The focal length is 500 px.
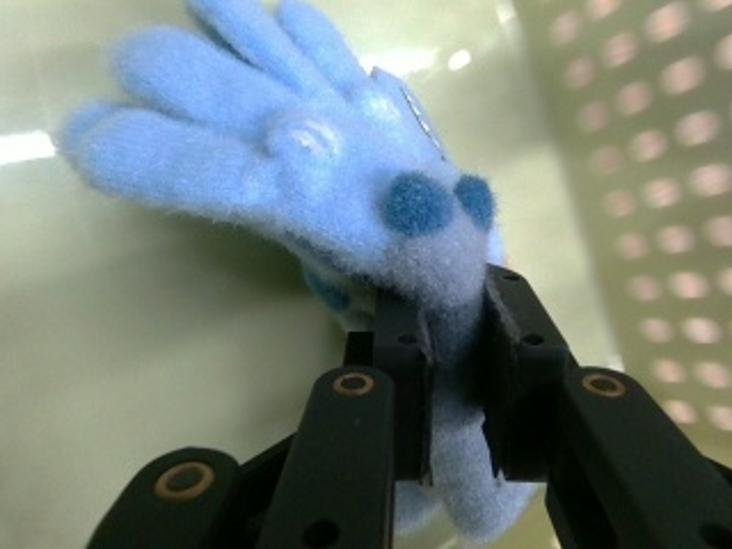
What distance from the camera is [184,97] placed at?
3.36 inches

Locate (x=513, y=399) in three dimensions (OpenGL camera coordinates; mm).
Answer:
(22, -18, -71)

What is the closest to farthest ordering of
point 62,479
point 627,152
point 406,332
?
point 406,332 < point 62,479 < point 627,152

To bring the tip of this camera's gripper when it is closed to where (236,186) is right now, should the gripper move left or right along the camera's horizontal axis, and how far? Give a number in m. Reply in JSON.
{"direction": "left", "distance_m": 0.039}

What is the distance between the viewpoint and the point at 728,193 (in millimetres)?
128

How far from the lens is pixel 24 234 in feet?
0.412

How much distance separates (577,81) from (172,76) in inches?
5.05

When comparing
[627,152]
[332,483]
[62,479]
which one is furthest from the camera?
[627,152]

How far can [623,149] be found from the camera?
0.494 feet

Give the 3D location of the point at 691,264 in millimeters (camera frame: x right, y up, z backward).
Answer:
(99, 3, -143)

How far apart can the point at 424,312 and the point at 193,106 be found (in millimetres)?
52

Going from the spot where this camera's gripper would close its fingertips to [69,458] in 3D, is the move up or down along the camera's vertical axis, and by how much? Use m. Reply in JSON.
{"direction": "down", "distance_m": 0.037}

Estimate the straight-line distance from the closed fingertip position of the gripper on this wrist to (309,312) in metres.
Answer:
0.051

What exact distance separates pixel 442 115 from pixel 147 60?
10.6 cm

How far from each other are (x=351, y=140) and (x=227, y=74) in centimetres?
2.4

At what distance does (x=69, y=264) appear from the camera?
12.9 centimetres

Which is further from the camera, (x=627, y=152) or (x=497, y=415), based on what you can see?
(x=627, y=152)

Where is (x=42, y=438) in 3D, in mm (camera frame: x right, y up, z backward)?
(-77, -39, -124)

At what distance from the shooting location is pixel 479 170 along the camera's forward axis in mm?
172

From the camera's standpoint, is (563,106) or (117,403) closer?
(117,403)

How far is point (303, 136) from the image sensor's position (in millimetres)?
82

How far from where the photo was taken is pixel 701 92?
0.415ft

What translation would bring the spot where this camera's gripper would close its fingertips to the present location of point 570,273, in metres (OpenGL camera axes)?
(0.058, 0.008, -0.068)

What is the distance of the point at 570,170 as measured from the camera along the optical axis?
170 mm

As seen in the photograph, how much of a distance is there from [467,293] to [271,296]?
0.076 meters

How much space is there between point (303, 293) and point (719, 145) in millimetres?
123
